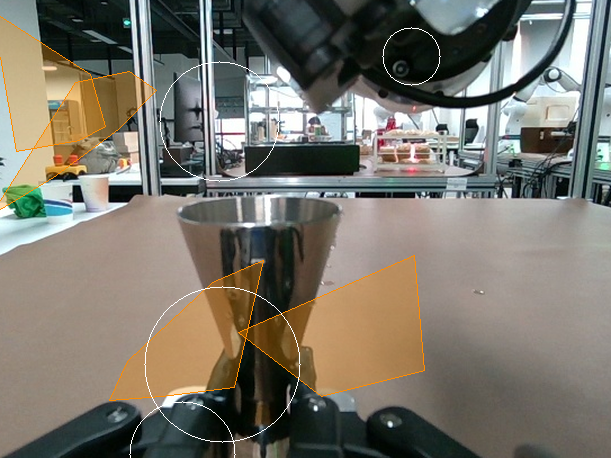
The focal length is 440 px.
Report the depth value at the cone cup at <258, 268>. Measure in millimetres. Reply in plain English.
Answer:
Somewhere near 110 mm.
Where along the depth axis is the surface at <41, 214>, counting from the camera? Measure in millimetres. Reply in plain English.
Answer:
About 995 mm.
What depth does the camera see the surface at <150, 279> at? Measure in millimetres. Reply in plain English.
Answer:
It's about 543 mm away.
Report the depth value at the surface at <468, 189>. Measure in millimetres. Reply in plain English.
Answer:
It's roughly 1800 mm from the lens.
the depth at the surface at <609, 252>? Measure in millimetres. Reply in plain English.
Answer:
662 mm or so.
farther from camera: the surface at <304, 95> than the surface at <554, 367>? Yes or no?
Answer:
no
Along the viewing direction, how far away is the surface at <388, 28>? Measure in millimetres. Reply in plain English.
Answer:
It's about 209 mm away.
